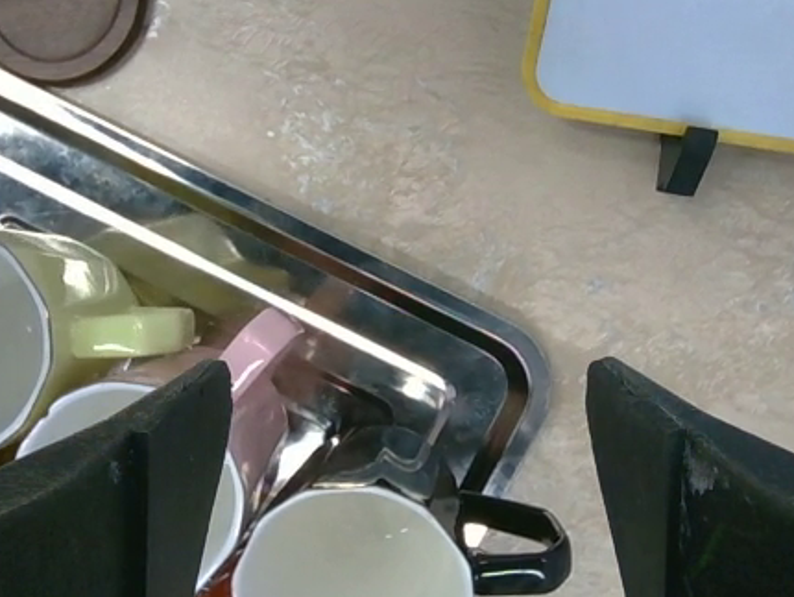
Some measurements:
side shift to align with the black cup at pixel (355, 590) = 20 mm to the left.
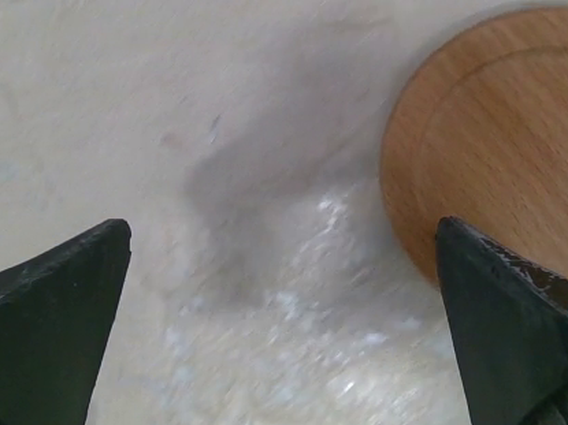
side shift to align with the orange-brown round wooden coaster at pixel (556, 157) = 75 mm to the right.
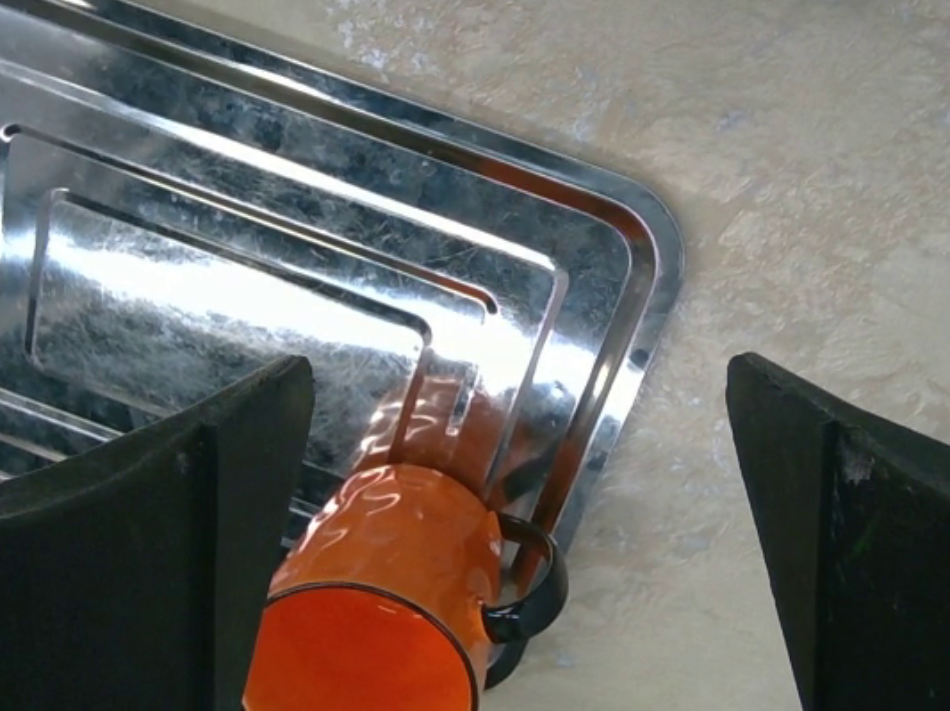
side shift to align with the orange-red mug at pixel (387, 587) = 44 mm to the left.
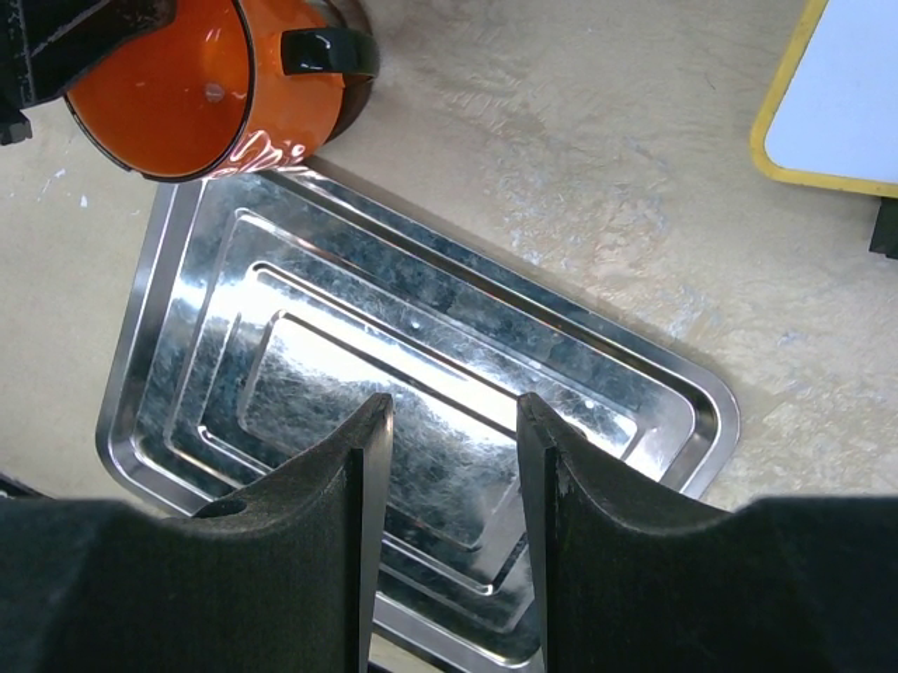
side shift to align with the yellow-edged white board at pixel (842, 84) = 145 mm to the right.
